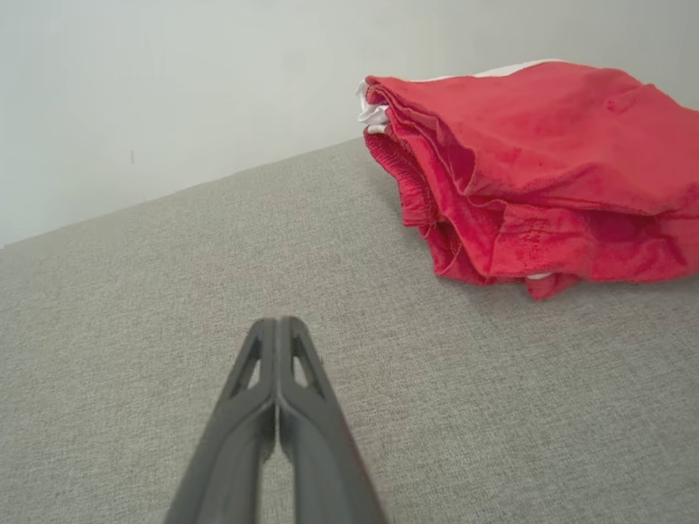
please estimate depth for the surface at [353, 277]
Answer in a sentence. The camera is separated from the surface at [353, 277] by 10.4in.
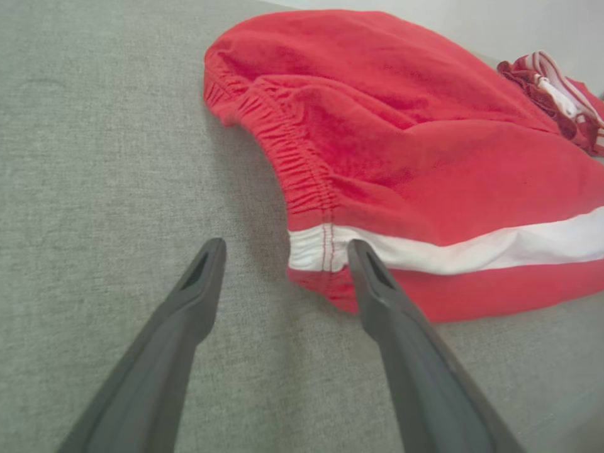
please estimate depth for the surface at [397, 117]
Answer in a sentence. The camera is separated from the surface at [397, 117] by 6.9in.
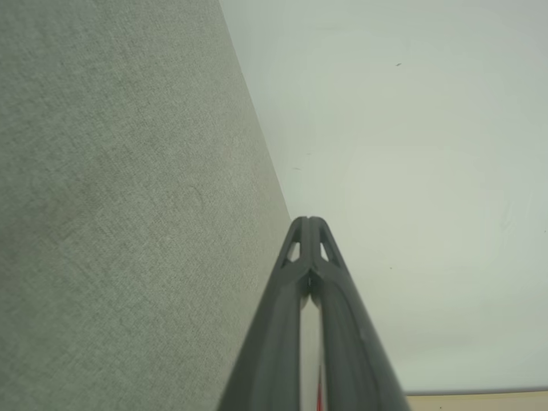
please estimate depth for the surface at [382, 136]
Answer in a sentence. The camera is separated from the surface at [382, 136] by 23.4in.
